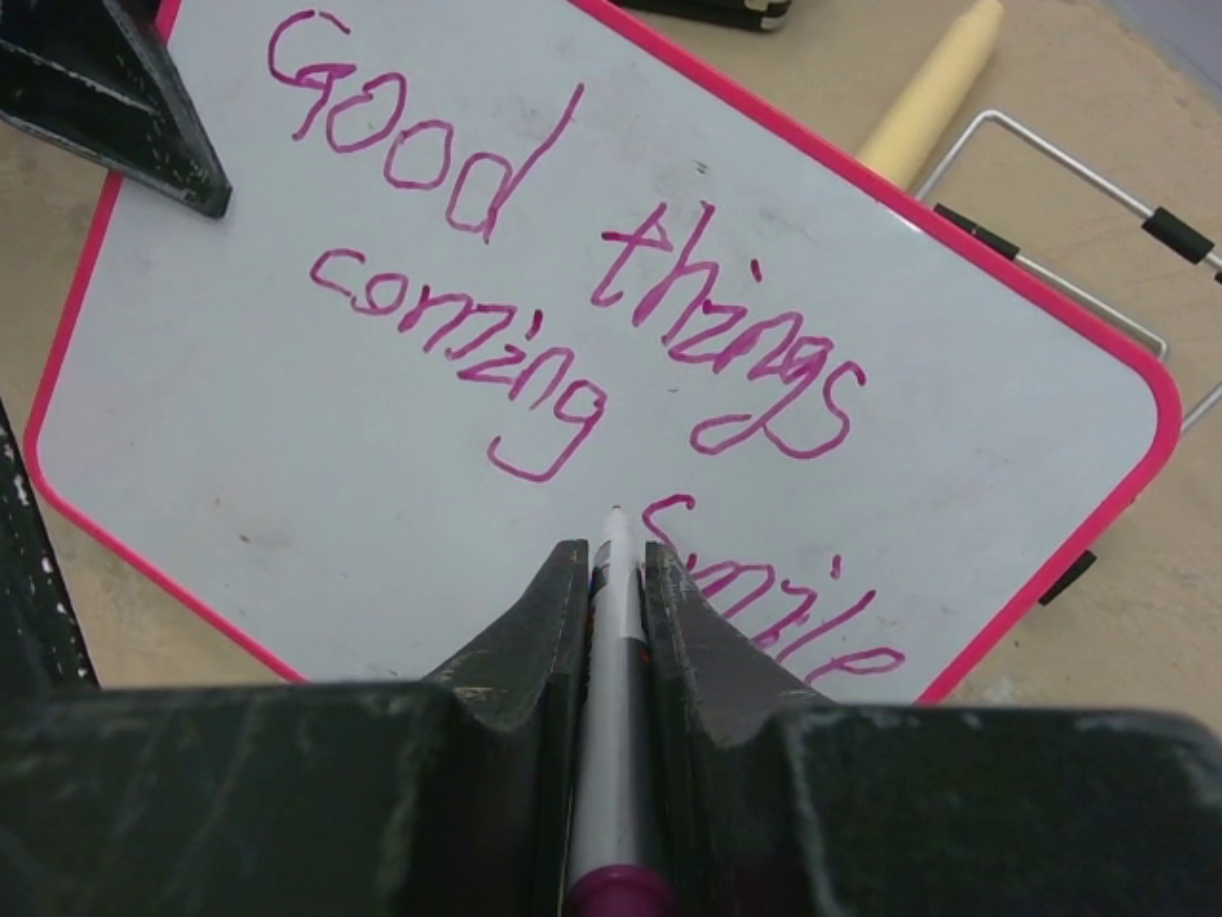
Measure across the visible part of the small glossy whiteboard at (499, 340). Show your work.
Actual size ≈ 36.7 cm
Endpoints: (63, 322), (1160, 369)
Size in pixels = √((1160 - 63)² + (369 - 322)²) = 1098 px
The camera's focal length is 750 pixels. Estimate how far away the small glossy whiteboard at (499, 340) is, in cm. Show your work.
Depth = focal length × actual size / size in pixels = 750 × 36.7 / 1098 = 25.1 cm
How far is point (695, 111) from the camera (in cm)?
20.7
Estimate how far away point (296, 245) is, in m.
0.254
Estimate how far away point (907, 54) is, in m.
0.472
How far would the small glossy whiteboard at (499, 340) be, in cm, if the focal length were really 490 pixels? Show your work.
Depth = focal length × actual size / size in pixels = 490 × 36.7 / 1098 = 16.4 cm
